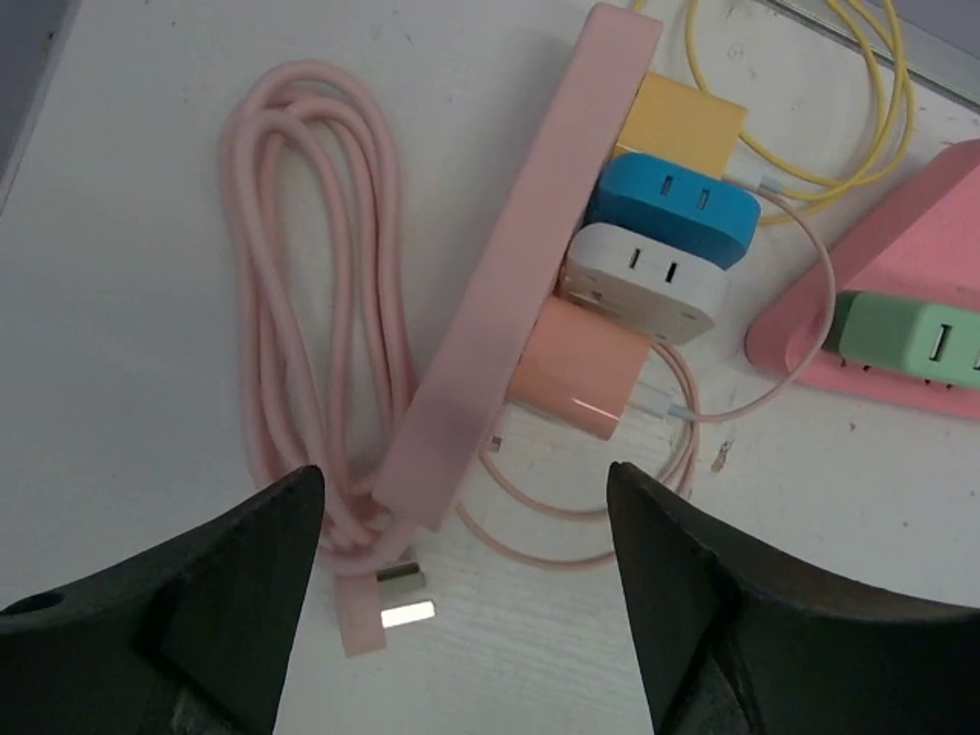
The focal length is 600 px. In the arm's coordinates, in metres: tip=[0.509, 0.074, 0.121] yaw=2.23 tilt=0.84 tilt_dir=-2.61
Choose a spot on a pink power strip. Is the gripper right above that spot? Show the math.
Pink power strip: pixel (450, 417)
Where the gripper would land: (450, 444)
Error right in the picture: about 0.000 m
Error up in the picture: about 0.009 m
Picture right, in the arm's axes = (cos(yaw), sin(yaw)) = (cos(2.23), sin(2.23)) = (-0.612, 0.790)
Picture up, in the arm's axes = (-sin(yaw), cos(yaw)) = (-0.790, -0.612)
Move = error right * picture right + error up * picture up = 0.000 * (-0.612, 0.790) + 0.009 * (-0.790, -0.612) = (-0.007, -0.006) m
New position = tip + move = (0.509, 0.074) + (-0.007, -0.006) = (0.502, 0.068) m
Length of the move = sqrt((-0.007)^2 + (-0.006)^2) = 0.009 m
Lined up (within 0.02 m)? 0.009 < 0.02, so yes
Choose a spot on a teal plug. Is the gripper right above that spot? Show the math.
Teal plug: pixel (916, 337)
Where the gripper would land: (450, 444)
Error right in the picture: about 0.155 m
Error up in the picture: about 0.035 m
Picture right, in the arm's axes = (cos(yaw), sin(yaw)) = (cos(2.23), sin(2.23)) = (-0.612, 0.790)
Picture up, in the arm's axes = (-sin(yaw), cos(yaw)) = (-0.790, -0.612)
Move = error right * picture right + error up * picture up = 0.155 * (-0.612, 0.790) + 0.035 * (-0.790, -0.612) = (-0.123, 0.101) m
New position = tip + move = (0.509, 0.074) + (-0.123, 0.101) = (0.386, 0.175) m
Length of the move = sqrt((-0.123)^2 + 0.101^2) = 0.159 m
Lined up (within 0.02 m)? 0.159 >= 0.02, so no
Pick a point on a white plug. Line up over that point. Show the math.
White plug: pixel (665, 291)
Where the gripper would land: (450, 444)
Error right in the picture: about 0.068 m
Error up in the picture: about 0.050 m
Picture right, in the arm's axes = (cos(yaw), sin(yaw)) = (cos(2.23), sin(2.23)) = (-0.612, 0.790)
Picture up, in the arm's axes = (-sin(yaw), cos(yaw)) = (-0.790, -0.612)
Move = error right * picture right + error up * picture up = 0.068 * (-0.612, 0.790) + 0.050 * (-0.790, -0.612) = (-0.081, 0.023) m
New position = tip + move = (0.509, 0.074) + (-0.081, 0.023) = (0.428, 0.097) m
Length of the move = sqrt((-0.081)^2 + 0.023^2) = 0.084 m
Lined up before moving (within 0.02 m)? 0.084 >= 0.02, so no
